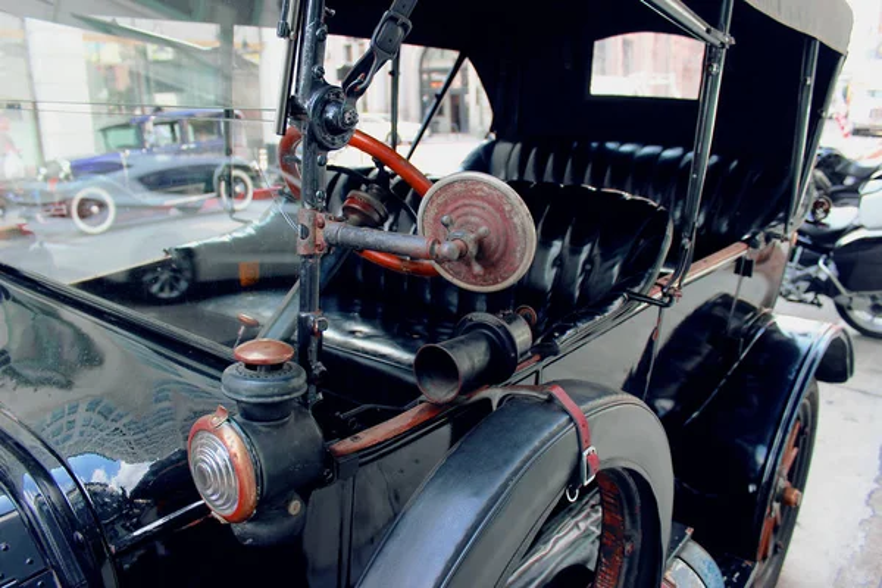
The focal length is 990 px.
distance camera the round headlamp lens
Give it in feet. Roughly is fine.
-> 4 feet
Roughly how far is the point at (494, 432) from the point at (19, 138) in the actual scene?
1) 7 feet 2) 1 foot 3) 2 feet 4) 3 feet
-> 4
Compare the depth of the point at (494, 432) and the point at (203, 56); which is closer to the camera?
1) the point at (494, 432) 2) the point at (203, 56)
-> 1
is the point at (19, 138) closer than 8.2 feet to the camera
1) No 2) Yes
-> 2
Give the depth of the point at (360, 502) relative to the camera.
1) 5 feet 2) 3 feet 3) 2 feet 4) 1 foot
-> 1
